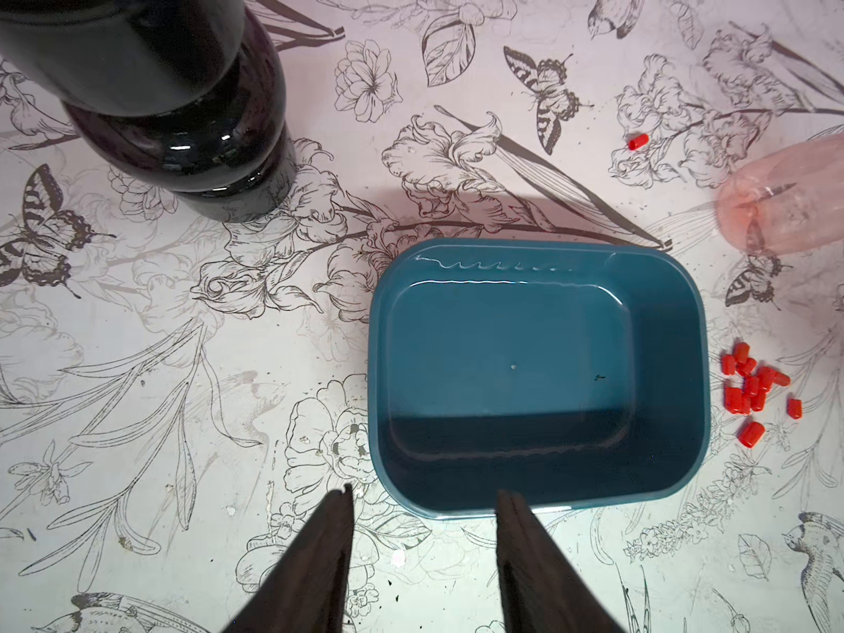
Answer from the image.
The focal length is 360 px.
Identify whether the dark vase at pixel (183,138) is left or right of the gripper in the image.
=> left
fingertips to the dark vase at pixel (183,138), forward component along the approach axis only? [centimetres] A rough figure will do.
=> 13
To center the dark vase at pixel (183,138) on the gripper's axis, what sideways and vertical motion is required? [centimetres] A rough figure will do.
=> left by 12 / up by 8
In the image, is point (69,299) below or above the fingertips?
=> above
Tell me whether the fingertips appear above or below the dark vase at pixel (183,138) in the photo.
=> below
